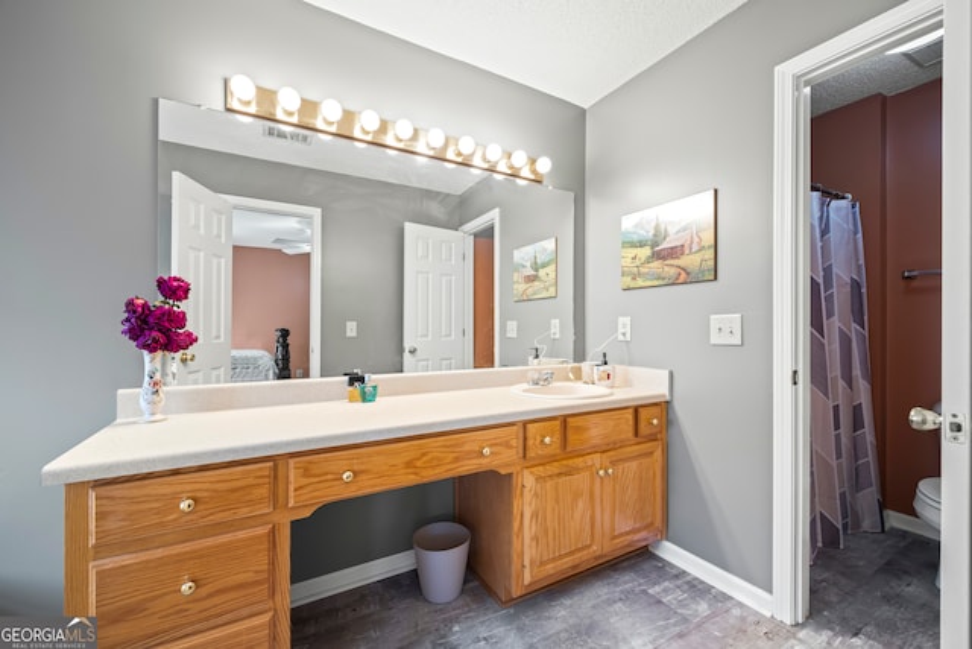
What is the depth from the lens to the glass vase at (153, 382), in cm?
131.0
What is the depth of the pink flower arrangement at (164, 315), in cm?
128.5
